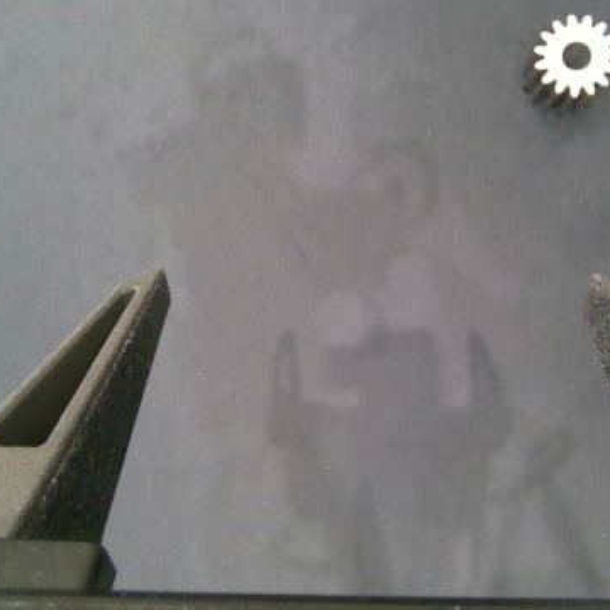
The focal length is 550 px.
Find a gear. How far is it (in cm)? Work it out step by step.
Position in the image: (570, 68)
Endpoints: (535, 45), (607, 81)
Size in the image = √((607 − 535)² + (81 − 45)²) = 80 px
Physical size ≈ 4.0 cm
Distance = focal length × physical size ÷ size in the image = 550 × 4.0 ÷ 80 = 27.5 cm
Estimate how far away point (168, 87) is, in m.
0.320
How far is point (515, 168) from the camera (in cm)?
30.5
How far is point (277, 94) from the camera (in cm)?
31.5
